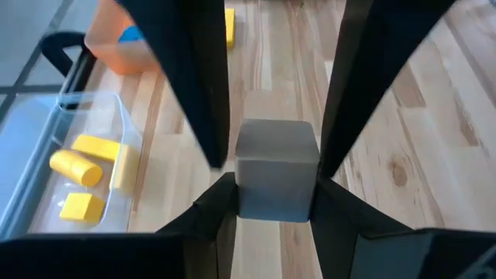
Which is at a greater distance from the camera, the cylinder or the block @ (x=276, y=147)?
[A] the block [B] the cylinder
[B] the cylinder
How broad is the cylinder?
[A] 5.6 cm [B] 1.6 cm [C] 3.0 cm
[C] 3.0 cm
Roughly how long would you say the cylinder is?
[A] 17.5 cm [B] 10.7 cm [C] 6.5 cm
[C] 6.5 cm
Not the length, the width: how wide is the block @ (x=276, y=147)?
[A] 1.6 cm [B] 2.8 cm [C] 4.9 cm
[B] 2.8 cm
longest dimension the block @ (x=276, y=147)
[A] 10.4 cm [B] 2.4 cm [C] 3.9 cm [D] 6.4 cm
[C] 3.9 cm
